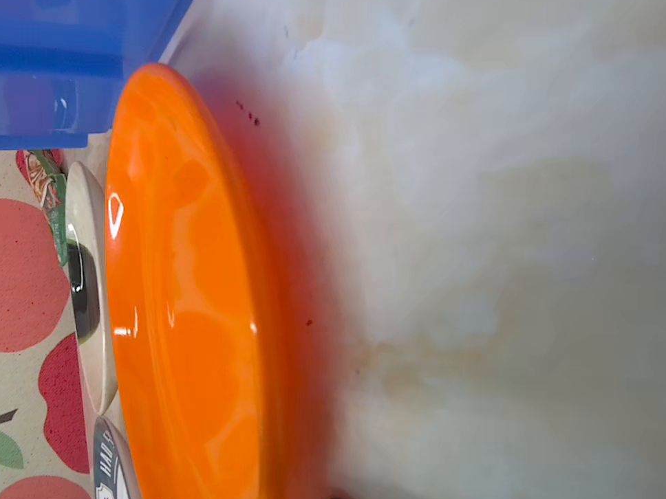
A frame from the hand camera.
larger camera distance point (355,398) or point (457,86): point (355,398)
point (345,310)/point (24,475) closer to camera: point (345,310)
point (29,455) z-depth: 52.3 cm
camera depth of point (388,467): 8.3 cm
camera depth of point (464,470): 7.0 cm
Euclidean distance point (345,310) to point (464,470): 3.1 cm
